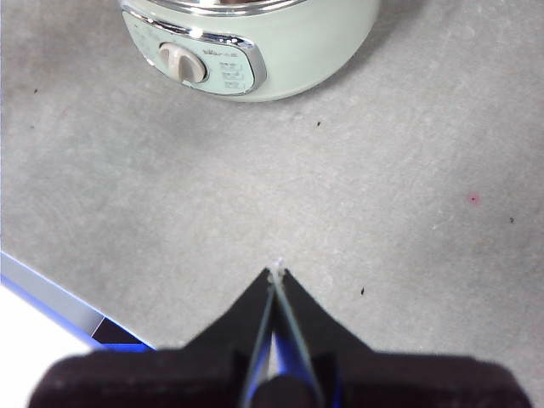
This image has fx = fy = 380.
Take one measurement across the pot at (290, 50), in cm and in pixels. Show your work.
Actual span ≈ 19.5 cm
Opposite edges: (139, 51), (356, 51)
Span in the image = 356 − 139 = 217 px
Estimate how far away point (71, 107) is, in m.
0.401
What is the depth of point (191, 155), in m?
0.380
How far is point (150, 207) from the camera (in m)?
0.370
